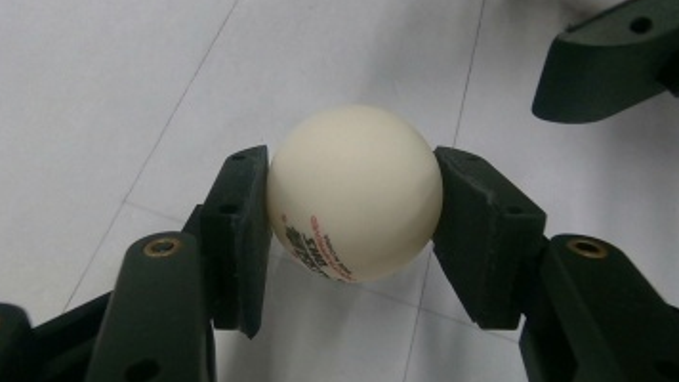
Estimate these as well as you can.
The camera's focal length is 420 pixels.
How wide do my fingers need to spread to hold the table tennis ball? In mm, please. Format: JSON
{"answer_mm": 35}
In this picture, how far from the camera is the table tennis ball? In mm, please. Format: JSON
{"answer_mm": 73}
